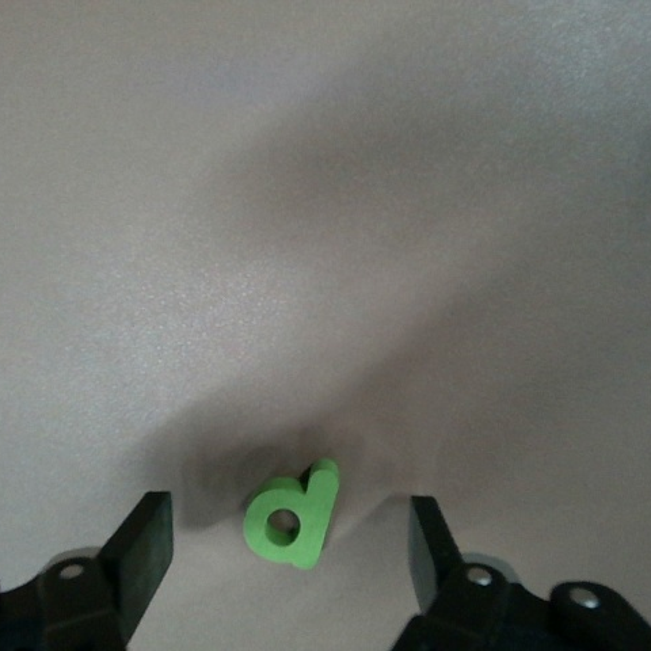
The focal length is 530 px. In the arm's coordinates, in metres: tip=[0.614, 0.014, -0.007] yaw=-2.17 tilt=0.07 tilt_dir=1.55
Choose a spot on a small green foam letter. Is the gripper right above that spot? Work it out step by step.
Small green foam letter: pixel (308, 495)
Spot straight below the gripper: (290, 530)
Offset right in the picture ≈ 0.007 m
Offset up in the picture ≈ 0.017 m
Picture right, in the arm's axes = (cos(yaw), sin(yaw)) = (cos(-2.17), sin(-2.17)) = (-0.564, -0.826)
Picture up, in the arm's axes = (-sin(yaw), cos(yaw)) = (0.826, -0.564)
Move = offset right × picture right + offset up × picture up = 0.007 × (-0.564, -0.826) + 0.017 × (0.826, -0.564) = (0.010, -0.015) m
Target = tip + move = (0.614, 0.014) + (0.010, -0.015) = (0.624, -0.001) m
Length of the move = √(0.010² + (-0.015)²) = 0.018 m
Lined up (within 0.02 m)? 0.018 < 0.02, so yes
